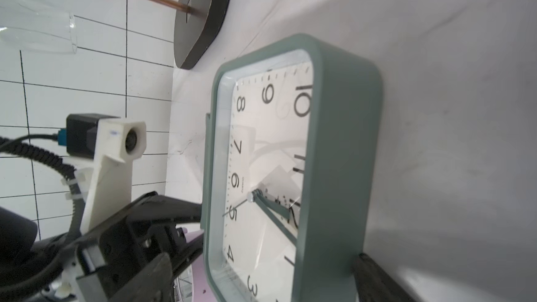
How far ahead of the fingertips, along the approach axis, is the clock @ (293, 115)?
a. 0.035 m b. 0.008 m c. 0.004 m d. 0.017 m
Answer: a
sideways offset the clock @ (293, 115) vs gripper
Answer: right by 0.014 m
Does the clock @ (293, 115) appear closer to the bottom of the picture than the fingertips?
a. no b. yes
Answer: a
